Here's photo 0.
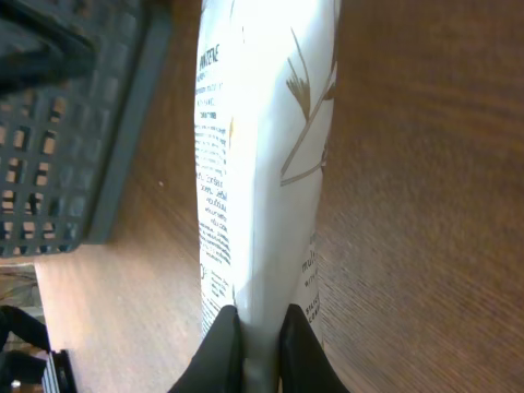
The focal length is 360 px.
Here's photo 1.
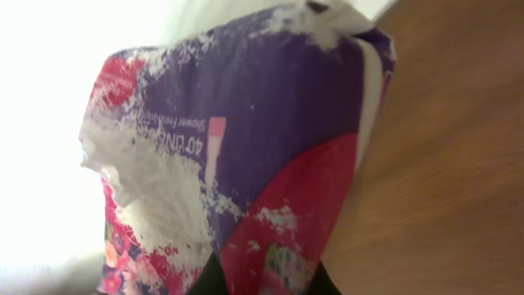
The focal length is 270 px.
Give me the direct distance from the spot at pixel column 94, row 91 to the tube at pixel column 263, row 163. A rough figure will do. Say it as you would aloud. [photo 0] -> Three hundred seventy-four millimetres
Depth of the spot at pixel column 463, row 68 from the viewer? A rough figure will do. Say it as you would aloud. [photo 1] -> One hundred sixty-five millimetres
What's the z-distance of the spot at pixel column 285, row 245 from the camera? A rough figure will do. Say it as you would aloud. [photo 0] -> Eighty-two millimetres
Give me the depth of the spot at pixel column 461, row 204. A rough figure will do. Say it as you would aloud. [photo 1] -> One hundred sixty millimetres
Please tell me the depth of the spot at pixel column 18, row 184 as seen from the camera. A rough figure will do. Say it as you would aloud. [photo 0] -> Three hundred seventy-three millimetres
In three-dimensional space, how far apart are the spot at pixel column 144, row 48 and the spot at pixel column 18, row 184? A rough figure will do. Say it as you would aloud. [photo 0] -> Two hundred four millimetres
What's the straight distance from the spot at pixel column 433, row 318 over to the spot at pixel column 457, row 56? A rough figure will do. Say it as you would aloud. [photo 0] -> One hundred twenty-four millimetres
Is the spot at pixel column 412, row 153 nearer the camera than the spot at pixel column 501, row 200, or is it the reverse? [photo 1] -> The spot at pixel column 501, row 200
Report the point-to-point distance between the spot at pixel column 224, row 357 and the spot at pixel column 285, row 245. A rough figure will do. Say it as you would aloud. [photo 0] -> Twenty-eight millimetres
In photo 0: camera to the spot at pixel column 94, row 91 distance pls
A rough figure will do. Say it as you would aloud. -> Three hundred eighty-six millimetres
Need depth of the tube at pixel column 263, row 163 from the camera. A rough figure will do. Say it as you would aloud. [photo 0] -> Eighty millimetres
